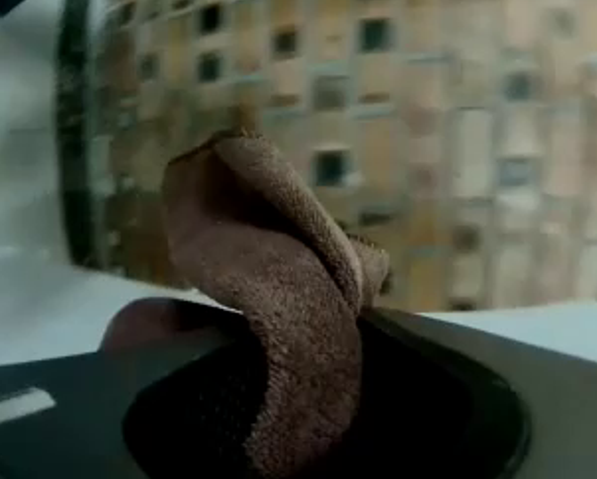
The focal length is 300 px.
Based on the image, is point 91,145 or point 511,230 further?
point 91,145

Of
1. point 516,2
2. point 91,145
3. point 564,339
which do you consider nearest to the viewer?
point 564,339

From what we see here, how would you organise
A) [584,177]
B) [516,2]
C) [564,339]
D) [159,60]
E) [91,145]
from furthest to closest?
[91,145] → [159,60] → [584,177] → [516,2] → [564,339]

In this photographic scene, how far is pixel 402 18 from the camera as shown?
0.280 meters

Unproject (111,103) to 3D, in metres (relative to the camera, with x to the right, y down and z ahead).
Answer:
(-0.341, -0.222, 0.455)

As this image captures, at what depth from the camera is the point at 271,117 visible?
1.233 ft

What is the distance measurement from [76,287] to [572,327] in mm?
484

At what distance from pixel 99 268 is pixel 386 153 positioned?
583mm

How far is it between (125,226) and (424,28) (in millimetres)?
577

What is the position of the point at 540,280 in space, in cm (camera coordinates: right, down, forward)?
(32.1, 7.2, 33.8)

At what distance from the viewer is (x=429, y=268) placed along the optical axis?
0.379 metres

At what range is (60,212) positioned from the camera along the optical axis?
545mm

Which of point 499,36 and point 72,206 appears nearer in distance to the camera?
point 499,36

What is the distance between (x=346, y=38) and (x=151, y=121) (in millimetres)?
335

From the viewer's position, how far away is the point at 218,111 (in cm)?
39.7

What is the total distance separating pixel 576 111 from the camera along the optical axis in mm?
250

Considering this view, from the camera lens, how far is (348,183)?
0.374 metres

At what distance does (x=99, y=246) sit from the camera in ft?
1.810

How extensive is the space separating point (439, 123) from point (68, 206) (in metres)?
0.691

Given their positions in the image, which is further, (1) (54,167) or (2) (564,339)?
(1) (54,167)

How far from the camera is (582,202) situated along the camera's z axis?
0.286 m

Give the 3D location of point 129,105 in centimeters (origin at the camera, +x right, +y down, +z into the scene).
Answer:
(-29.5, -21.2, 44.4)
